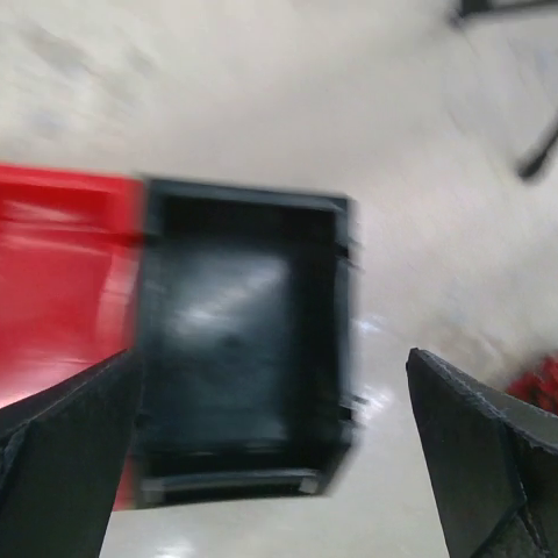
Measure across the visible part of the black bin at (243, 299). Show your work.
Actual size ≈ 16.8 cm
Opposite edges: (243, 190), (243, 496)
Size in the image = 496 - 190 = 306 px
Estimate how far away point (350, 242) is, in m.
0.246
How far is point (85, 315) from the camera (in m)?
0.280
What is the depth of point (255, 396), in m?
0.300
